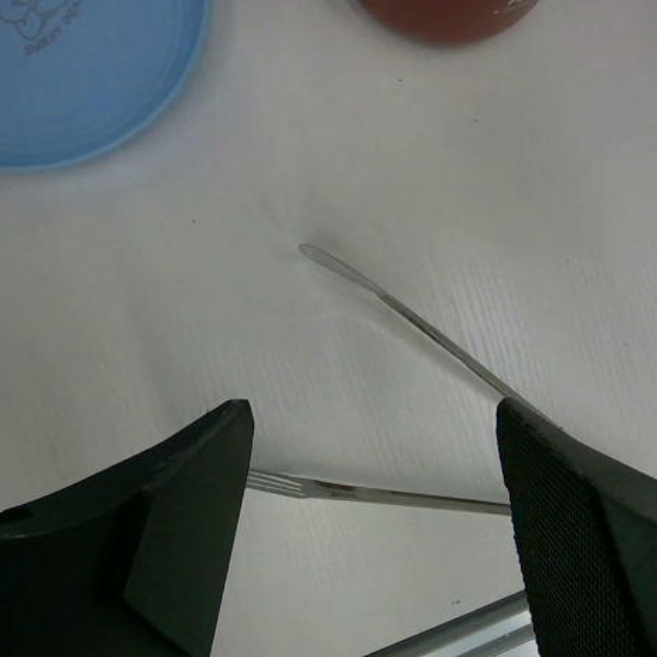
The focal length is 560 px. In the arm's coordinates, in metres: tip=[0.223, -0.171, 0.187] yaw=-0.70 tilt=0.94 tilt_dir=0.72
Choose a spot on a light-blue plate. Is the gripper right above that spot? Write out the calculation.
Light-blue plate: at (20, 84)
Spot straight below the gripper: (314, 391)
Gap right in the image ≈ -0.156 m
Gap up in the image ≈ 0.164 m
Image right, in the arm's axes = (cos(yaw), sin(yaw)) = (cos(-0.70), sin(-0.70)) = (0.765, -0.644)
Image up, in the arm's axes = (-sin(yaw), cos(yaw)) = (0.644, 0.765)
Move = gap right × image right + gap up × image up = -0.156 × (0.765, -0.644) + 0.164 × (0.644, 0.765) = (-0.014, 0.226) m
Target = tip + move = (0.223, -0.171) + (-0.014, 0.226) = (0.209, 0.055) m
Distance to move = √((-0.014)² + 0.226²) = 0.226 m
Lined up (within 0.02 m)? 0.226 ≥ 0.02, so no
